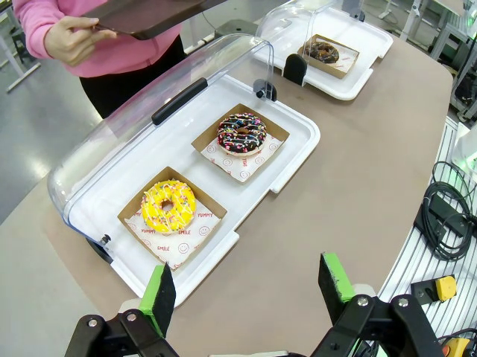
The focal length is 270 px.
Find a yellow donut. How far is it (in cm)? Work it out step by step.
Position in the image: (174, 193)
Endpoints: (141, 207), (195, 207)
Apparent size = 195 - 141 = 54 px
Real size: about 9.2 cm
Depth = focal length * real size / apparent size = 270 * 9.2 / 54 = 46.0 cm
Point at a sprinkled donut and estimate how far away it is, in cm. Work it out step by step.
Position in the image: (242, 132)
Endpoints: (218, 134), (265, 134)
Apparent size = 265 - 218 = 47 px
Real size: about 9.0 cm
Depth = focal length * real size / apparent size = 270 * 9.0 / 47 = 51.7 cm
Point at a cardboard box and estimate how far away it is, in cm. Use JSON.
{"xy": [338, 70], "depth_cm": 60.4}
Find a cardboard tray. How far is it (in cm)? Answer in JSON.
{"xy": [168, 174], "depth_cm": 47.1}
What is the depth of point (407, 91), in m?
0.629
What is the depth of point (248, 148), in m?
0.491
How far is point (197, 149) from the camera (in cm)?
50.0
